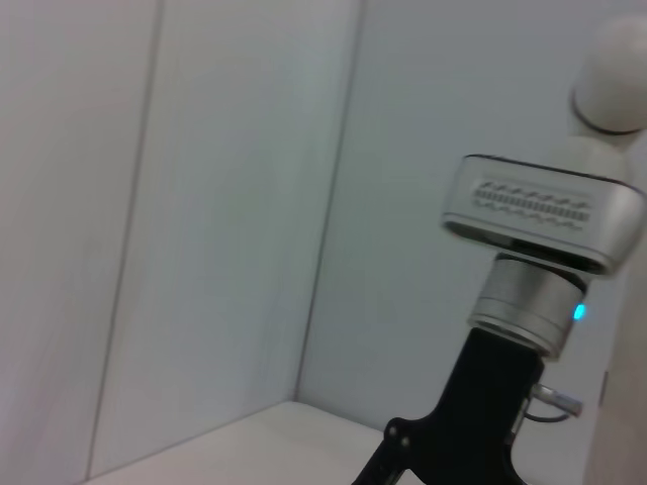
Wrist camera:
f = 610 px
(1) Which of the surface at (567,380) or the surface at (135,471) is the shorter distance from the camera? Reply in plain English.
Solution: Between the surface at (567,380) and the surface at (135,471), the one that comes first in depth is the surface at (135,471).
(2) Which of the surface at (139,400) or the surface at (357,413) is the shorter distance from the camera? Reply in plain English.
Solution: Between the surface at (139,400) and the surface at (357,413), the one that comes first in depth is the surface at (139,400).
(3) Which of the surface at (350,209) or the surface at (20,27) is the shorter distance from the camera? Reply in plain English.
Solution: Between the surface at (350,209) and the surface at (20,27), the one that comes first in depth is the surface at (20,27).
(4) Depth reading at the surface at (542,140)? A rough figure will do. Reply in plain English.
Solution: The surface at (542,140) lies at roughly 78 cm from the camera.
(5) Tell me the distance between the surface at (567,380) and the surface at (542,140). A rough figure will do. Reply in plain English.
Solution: Going straight from the surface at (567,380) to the surface at (542,140) covers 30 cm.
